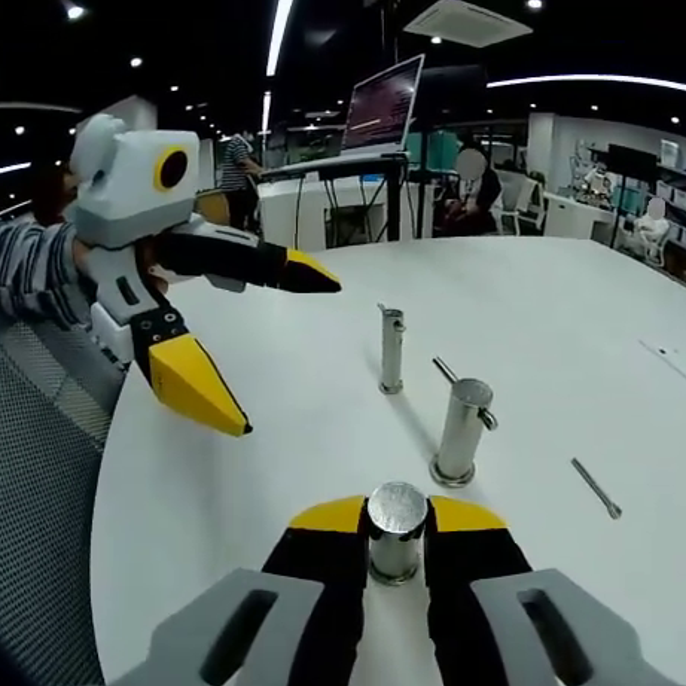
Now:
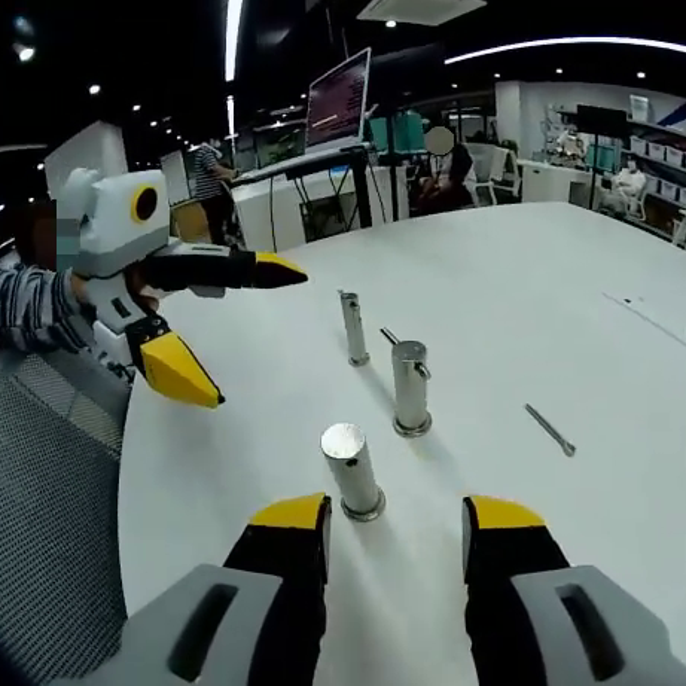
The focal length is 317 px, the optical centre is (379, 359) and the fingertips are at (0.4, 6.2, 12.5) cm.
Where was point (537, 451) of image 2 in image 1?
[582, 511]
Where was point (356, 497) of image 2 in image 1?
[395, 565]
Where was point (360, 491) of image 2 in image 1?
[401, 560]
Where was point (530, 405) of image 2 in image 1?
[577, 460]
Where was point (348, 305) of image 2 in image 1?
[391, 324]
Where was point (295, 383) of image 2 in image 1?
[320, 405]
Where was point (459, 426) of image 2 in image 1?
[503, 477]
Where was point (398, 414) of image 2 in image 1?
[438, 459]
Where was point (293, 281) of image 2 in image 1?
[325, 289]
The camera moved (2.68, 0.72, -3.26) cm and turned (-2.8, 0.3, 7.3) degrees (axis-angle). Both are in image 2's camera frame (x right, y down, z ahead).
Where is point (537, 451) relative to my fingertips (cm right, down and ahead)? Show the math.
Same point in image 1: (582, 511)
Lens distortion: too large to triangulate
Estimated depth ≈ 18.0 cm
Right of the camera ≈ 10.2 cm
Down from the camera ≈ 5.9 cm
From the fingertips = (right, down, depth) - fingertips = (10.2, 5.9, 18.0) - (0.4, 6.2, 12.5) = (9.8, -0.3, 5.5) cm
Would closing now pinch that exact spot? no
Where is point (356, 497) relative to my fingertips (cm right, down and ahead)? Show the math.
Same point in image 1: (395, 565)
Lens distortion: too large to triangulate
Estimated depth ≈ 14.7 cm
Right of the camera ≈ -1.1 cm
Down from the camera ≈ 6.9 cm
From the fingertips = (right, down, depth) - fingertips = (-1.1, 6.9, 14.7) - (0.4, 6.2, 12.5) = (-1.5, 0.7, 2.2) cm
Would closing now pinch that exact spot? no
